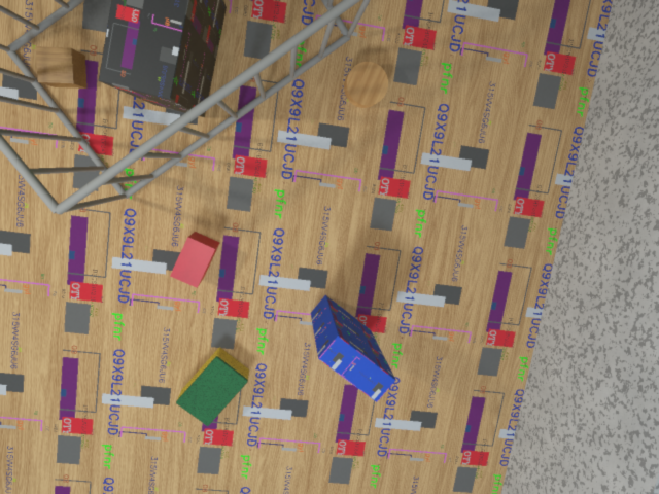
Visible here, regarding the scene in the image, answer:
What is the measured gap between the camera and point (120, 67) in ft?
1.484

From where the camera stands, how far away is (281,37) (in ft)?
2.136

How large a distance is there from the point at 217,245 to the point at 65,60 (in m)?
0.294

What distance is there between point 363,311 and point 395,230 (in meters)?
0.132

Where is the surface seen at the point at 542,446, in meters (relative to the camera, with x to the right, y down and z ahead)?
(0.314, 0.294, 0.713)

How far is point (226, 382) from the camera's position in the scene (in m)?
0.688

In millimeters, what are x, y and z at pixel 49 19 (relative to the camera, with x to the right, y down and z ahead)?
(-354, -289, 612)

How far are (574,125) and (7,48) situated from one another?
2.541 ft

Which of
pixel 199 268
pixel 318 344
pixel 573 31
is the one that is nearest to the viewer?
pixel 318 344

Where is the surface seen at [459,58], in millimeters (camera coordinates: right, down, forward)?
(183, -265, 677)

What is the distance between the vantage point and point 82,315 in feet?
2.271

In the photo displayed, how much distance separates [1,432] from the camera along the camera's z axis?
712 millimetres

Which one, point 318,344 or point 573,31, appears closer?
point 318,344

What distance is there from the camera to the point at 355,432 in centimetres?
76.5

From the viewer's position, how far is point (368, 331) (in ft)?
2.315

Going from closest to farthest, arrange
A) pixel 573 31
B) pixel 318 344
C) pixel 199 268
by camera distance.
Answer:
1. pixel 318 344
2. pixel 199 268
3. pixel 573 31

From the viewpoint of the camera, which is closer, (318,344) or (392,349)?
(318,344)

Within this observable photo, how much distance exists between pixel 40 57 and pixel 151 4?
0.239 m

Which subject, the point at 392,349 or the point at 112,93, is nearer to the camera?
the point at 112,93

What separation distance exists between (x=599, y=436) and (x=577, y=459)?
5.7cm

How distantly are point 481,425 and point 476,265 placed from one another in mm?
268

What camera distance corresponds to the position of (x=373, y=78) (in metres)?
0.640

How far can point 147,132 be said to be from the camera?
65.7 cm
